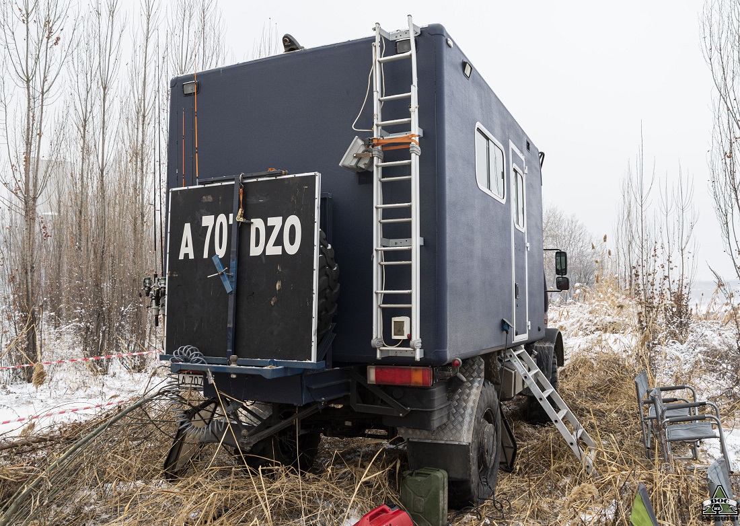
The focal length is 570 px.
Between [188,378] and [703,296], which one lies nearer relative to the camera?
[188,378]

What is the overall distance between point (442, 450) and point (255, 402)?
1.33 meters

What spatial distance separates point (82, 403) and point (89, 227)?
498 cm

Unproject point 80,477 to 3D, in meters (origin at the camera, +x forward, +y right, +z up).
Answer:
(3.61, -1.85, -1.37)

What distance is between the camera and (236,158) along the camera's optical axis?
4211 mm

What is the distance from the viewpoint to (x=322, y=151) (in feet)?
12.9

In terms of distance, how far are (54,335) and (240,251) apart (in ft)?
26.7

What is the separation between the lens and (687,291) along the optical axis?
33.1ft

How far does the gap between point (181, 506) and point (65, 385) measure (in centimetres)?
600

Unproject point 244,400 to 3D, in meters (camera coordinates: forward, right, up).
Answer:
(3.66, -0.81, -0.89)

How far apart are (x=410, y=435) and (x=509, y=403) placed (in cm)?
435

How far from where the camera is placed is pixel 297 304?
11.0 ft

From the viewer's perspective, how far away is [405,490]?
11.9 ft

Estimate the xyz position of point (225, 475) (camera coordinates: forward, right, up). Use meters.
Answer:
(4.26, -1.09, -1.60)

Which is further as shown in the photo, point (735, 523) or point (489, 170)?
point (489, 170)

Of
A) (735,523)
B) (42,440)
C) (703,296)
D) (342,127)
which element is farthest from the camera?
(703,296)

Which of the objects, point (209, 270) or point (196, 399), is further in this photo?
point (196, 399)

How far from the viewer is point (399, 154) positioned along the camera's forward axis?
360cm

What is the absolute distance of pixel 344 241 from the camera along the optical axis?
3.79m

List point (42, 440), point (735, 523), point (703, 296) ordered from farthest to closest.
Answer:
1. point (703, 296)
2. point (42, 440)
3. point (735, 523)

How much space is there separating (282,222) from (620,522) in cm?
270

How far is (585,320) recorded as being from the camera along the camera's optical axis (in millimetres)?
12055

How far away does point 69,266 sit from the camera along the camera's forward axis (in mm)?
11445
